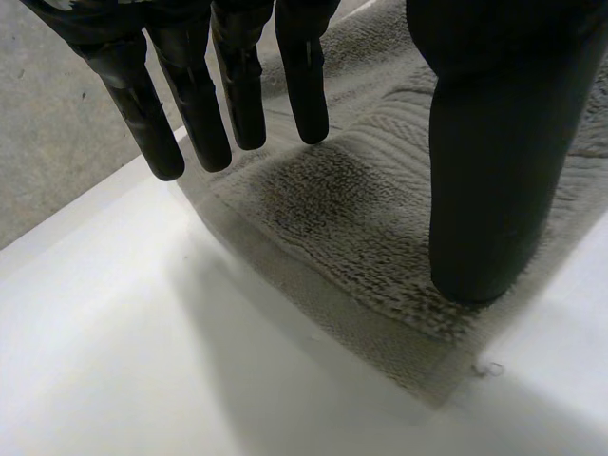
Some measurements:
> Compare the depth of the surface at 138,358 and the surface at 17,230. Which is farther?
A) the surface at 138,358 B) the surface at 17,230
B) the surface at 17,230
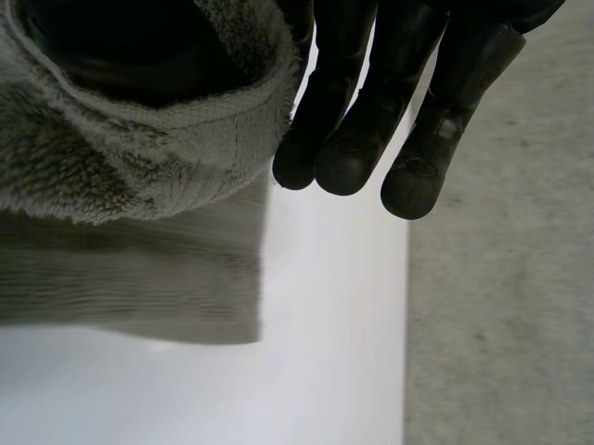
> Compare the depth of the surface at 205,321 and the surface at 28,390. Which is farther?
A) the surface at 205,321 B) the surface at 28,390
A) the surface at 205,321
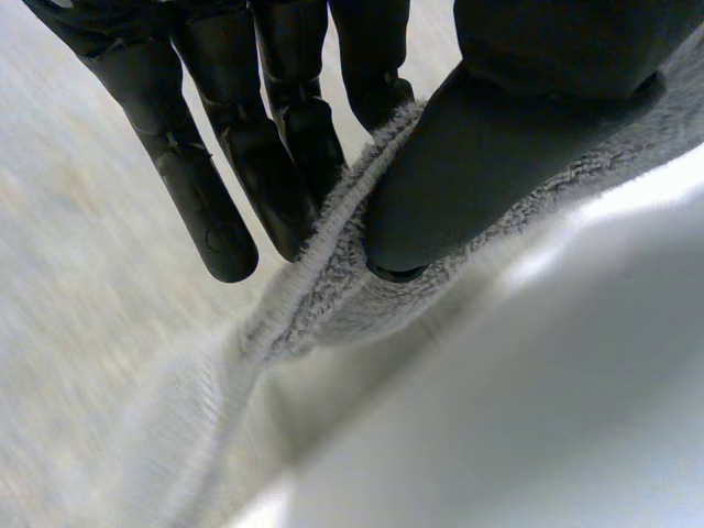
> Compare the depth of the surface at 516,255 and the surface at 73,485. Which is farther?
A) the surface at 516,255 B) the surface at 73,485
A) the surface at 516,255
